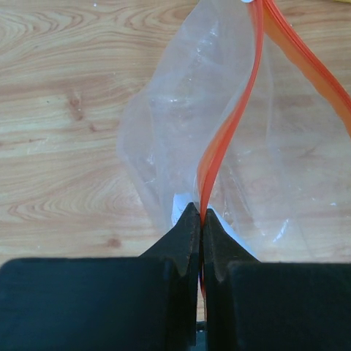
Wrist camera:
Input: Estimate the true distance between pixel (226, 153) and pixel (80, 115). [millimetres]
Output: 180
Input: Pixel (263, 240) — depth, in millimetres?
Output: 347
Input: pixel (313, 46) further than 200 mm from cam
Yes or no?
Output: Yes
Input: Pixel (61, 110) is how far from the camera, in millimetres?
Output: 352
